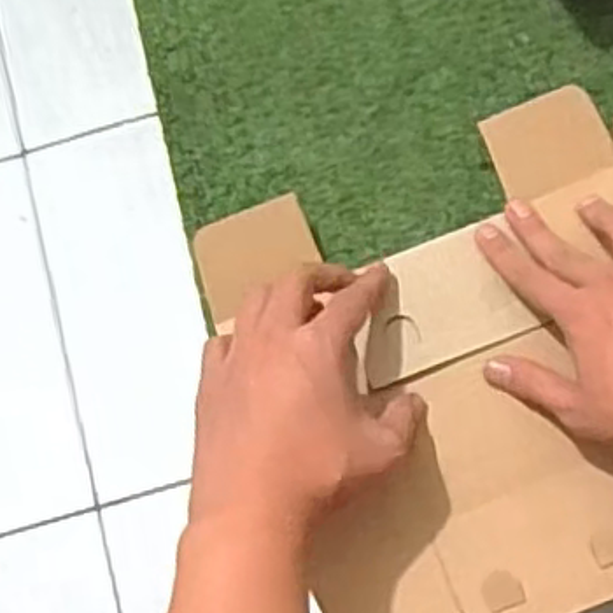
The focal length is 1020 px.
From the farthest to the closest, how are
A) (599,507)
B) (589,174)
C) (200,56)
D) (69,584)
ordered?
(69,584) > (200,56) > (589,174) > (599,507)

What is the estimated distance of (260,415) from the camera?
1.655 ft

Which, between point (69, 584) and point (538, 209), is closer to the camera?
point (538, 209)

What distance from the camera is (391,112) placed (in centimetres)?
65.2

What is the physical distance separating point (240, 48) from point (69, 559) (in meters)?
0.629

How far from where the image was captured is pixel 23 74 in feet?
3.986

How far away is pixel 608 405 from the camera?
51.0 cm

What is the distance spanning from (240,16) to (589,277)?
0.970ft

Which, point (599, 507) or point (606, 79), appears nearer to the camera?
point (599, 507)

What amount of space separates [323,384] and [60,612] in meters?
0.692

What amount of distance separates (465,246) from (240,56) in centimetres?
19.6

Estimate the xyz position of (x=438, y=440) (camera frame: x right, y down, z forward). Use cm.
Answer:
(7.7, 7.8, 59.2)

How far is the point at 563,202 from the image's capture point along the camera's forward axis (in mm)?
617

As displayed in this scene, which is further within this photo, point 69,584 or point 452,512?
point 69,584

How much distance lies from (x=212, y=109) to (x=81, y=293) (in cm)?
52.9

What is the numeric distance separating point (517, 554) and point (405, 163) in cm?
24.8

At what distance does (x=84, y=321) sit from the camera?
1.151 meters

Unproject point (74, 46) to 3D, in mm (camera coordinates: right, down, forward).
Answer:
(-259, -293, 1219)

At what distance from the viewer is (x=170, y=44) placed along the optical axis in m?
0.694

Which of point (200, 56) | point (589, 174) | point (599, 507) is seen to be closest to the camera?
point (599, 507)

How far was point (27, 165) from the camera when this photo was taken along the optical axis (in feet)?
3.886

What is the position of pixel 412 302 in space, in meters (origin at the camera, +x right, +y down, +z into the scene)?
(0.064, -0.003, 0.615)

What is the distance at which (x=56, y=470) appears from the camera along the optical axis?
44.29 inches
